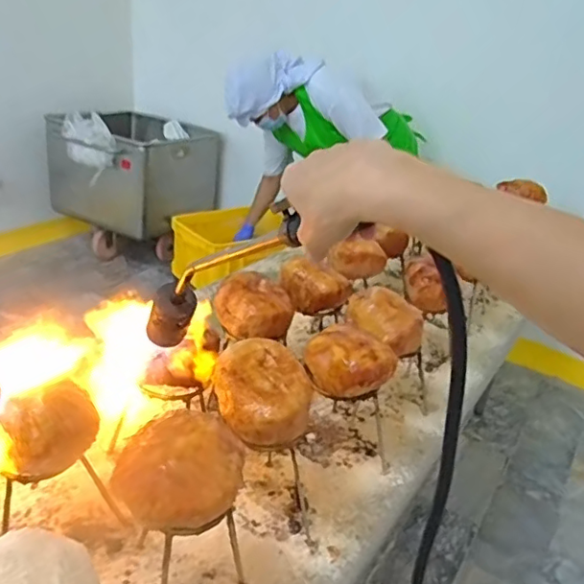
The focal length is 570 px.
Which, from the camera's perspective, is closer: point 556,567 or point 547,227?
point 547,227

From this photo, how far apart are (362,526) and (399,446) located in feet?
0.647

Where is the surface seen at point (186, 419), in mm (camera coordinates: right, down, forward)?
(-110, 133, 589)

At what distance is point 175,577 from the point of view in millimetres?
696

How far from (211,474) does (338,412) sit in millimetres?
537

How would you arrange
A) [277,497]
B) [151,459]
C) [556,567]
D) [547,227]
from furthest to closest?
[556,567], [277,497], [151,459], [547,227]

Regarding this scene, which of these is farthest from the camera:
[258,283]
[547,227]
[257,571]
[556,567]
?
[556,567]

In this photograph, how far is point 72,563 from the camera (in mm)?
448

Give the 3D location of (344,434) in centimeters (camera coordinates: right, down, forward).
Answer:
(9.5, 25.9, 101.5)

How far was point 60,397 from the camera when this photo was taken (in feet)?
2.068

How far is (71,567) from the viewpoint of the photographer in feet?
1.453

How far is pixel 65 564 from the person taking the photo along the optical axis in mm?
442

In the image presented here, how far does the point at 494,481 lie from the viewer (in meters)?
2.022

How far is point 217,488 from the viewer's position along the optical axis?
0.551 m

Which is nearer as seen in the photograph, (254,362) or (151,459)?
(151,459)

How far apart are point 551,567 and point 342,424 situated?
119.2 centimetres

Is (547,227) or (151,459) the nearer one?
(547,227)

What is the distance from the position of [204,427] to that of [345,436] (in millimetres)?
485

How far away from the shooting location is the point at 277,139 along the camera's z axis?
2542mm

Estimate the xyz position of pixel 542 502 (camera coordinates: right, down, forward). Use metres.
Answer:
(0.906, 0.760, 1.999)

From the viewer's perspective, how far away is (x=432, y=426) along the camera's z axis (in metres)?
1.037

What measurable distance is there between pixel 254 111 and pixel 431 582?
1846 mm

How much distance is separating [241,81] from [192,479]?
2.053 metres
